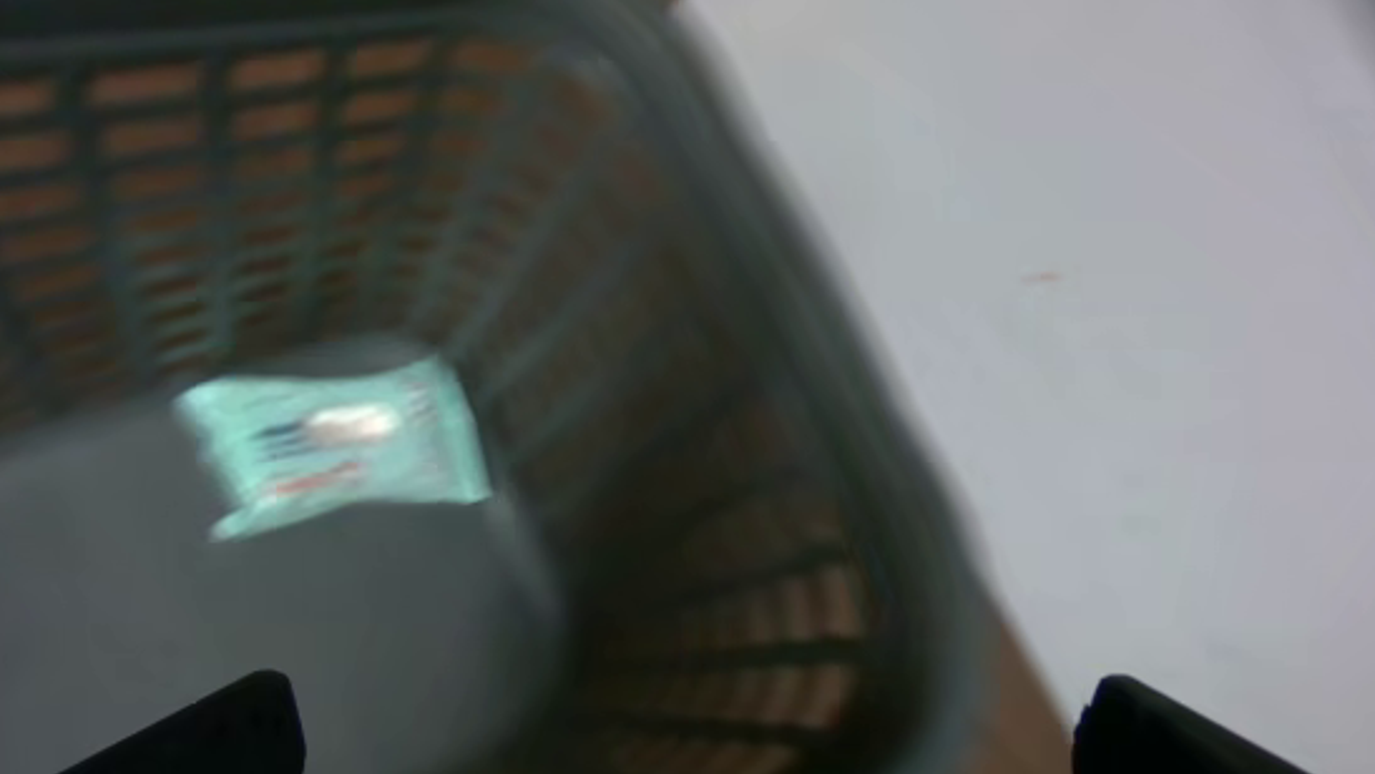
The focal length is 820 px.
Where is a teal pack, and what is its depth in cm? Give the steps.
Position in the image: (317, 446)
Edges: (322, 380), (342, 507)
Size in pixels = sqrt((342 - 322)**2 + (507 - 380)**2) = 129 px
True size ~ 6.4 cm
Depth = focal length * true size / size in pixels = 820 * 6.4 / 129 = 40.7 cm
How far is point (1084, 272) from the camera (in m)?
0.504
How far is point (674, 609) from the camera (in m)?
0.377
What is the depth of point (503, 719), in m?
0.407
